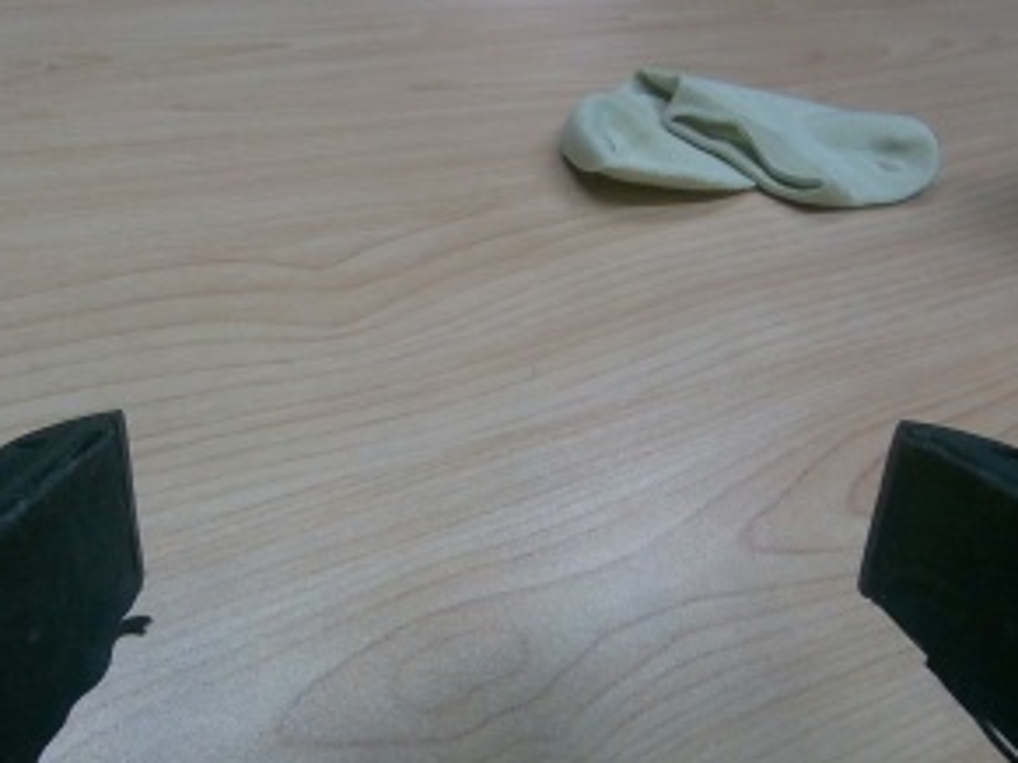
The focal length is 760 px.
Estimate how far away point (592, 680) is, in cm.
13.1
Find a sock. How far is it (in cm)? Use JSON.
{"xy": [823, 155], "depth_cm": 27.3}
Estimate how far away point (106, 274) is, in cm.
20.2
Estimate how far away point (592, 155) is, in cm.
24.1
